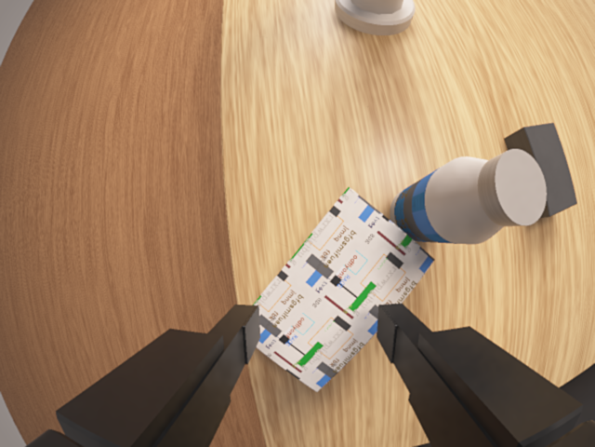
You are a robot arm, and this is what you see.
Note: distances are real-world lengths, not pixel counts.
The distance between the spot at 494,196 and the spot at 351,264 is 10.3 centimeters.
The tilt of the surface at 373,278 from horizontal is 0 deg.
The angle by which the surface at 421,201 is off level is 90 deg.
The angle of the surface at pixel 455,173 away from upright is 20 deg.
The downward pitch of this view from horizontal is 84 deg.
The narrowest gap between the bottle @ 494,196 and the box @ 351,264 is 0.5 centimeters.
